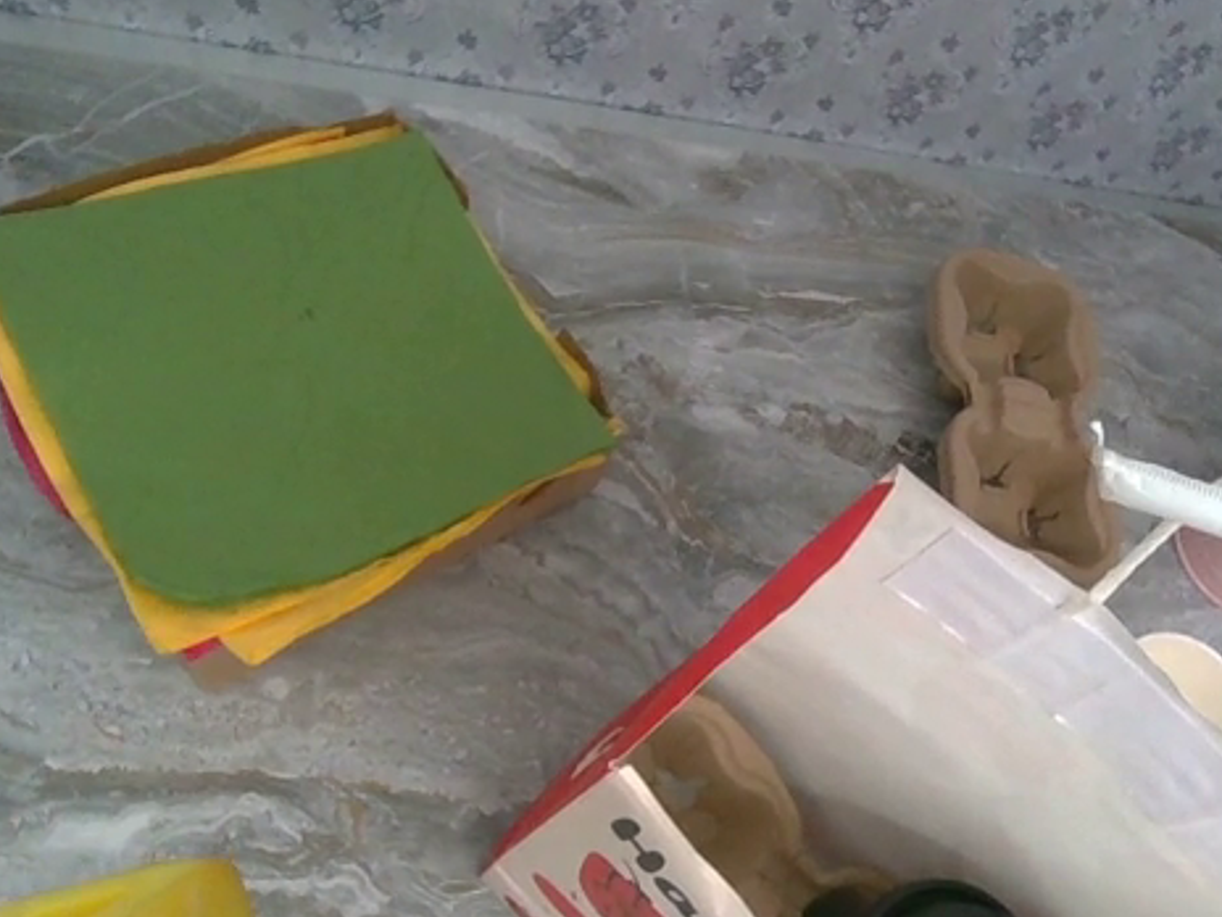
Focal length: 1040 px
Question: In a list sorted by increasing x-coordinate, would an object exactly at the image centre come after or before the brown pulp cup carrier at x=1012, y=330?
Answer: Before.

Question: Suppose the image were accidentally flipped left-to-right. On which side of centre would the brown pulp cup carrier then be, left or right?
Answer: Left.

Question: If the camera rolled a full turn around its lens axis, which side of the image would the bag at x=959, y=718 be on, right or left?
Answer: Right.

